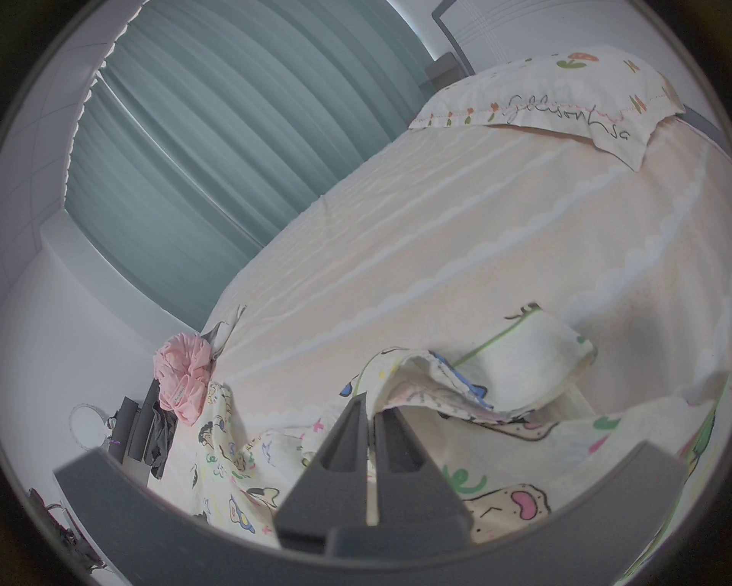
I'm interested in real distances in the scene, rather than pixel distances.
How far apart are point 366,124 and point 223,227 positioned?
3.946 feet

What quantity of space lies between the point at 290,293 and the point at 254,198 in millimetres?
1186

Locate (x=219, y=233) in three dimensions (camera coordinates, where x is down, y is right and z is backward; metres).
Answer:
(-0.451, -1.113, -1.250)

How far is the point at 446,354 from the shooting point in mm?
112

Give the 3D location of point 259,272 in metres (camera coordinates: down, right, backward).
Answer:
(-0.077, -0.393, -0.678)

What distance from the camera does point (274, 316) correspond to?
1.043 feet

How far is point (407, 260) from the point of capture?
0.628 feet

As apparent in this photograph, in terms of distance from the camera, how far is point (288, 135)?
0.913 m

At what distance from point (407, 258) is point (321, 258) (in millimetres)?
195

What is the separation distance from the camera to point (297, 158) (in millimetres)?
1009

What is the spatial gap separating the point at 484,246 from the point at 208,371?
598 mm

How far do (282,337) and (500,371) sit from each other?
0.254 metres

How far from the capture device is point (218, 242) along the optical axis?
1.300 m

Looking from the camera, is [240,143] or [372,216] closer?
[372,216]

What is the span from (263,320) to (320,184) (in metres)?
1.076

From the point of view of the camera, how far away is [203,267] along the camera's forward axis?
1.429 metres

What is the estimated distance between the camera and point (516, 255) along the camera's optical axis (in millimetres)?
118

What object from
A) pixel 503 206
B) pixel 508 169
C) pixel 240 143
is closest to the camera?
pixel 503 206

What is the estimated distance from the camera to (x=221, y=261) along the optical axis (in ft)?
4.613

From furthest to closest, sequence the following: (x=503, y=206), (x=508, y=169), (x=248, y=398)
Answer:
1. (x=248, y=398)
2. (x=508, y=169)
3. (x=503, y=206)

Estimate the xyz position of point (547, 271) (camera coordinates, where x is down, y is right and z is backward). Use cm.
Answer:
(-1.4, 11.5, -9.7)

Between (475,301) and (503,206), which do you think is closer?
(475,301)
